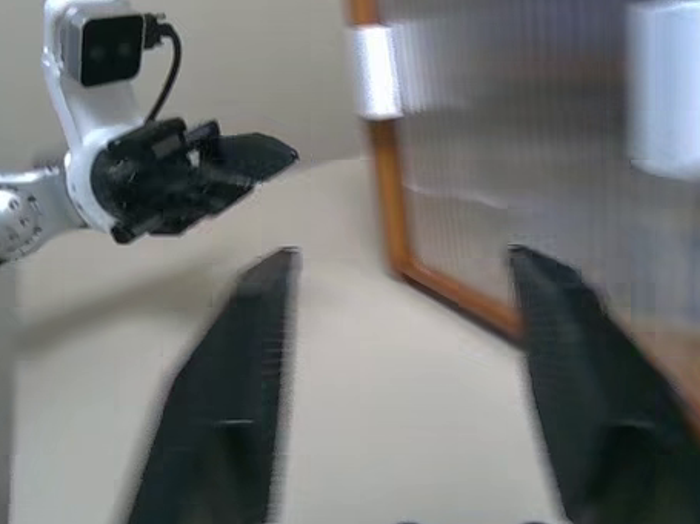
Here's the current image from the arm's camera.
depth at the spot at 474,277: 16 inches
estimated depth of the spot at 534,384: 4 inches
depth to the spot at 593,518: 3 inches
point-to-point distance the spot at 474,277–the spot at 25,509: 11 inches
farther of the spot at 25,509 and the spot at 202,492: the spot at 25,509
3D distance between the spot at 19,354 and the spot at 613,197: 17 inches
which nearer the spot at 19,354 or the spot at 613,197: the spot at 613,197
